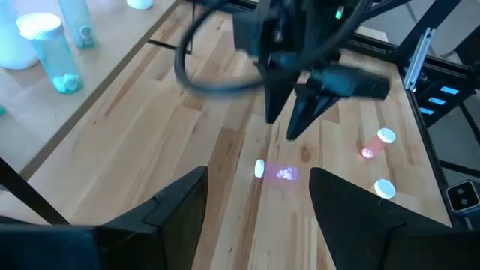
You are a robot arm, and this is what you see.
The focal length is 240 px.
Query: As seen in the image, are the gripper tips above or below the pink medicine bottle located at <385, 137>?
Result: below
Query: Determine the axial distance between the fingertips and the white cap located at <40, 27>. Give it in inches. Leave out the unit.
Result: 3.6
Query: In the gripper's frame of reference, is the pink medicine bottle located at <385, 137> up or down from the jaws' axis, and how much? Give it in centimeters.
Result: down by 8.0
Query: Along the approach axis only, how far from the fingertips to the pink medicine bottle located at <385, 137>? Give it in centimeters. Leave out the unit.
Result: 27.6
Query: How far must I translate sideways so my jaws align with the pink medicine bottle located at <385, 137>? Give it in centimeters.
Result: right by 22.6
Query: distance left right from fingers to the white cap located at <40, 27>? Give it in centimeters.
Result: left by 15.4
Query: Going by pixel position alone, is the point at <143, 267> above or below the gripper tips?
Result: below
